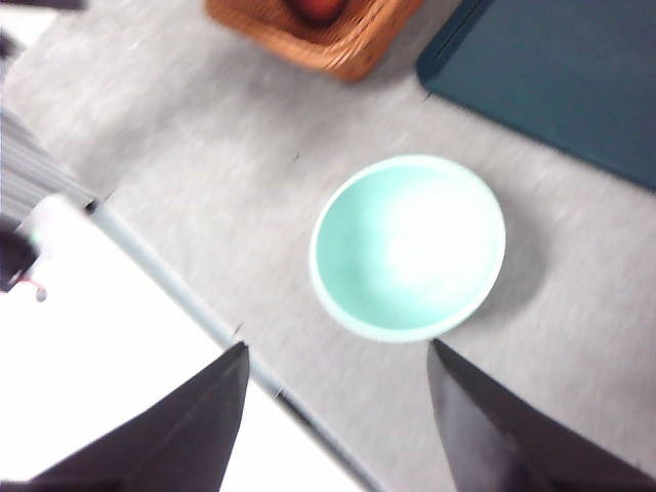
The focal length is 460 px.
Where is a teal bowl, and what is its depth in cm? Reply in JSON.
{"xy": [408, 243], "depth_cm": 34.1}
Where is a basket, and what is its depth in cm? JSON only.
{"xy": [346, 48], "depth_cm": 34.8}
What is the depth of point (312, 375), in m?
0.331
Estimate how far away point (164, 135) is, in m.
0.477
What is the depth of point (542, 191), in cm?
32.0
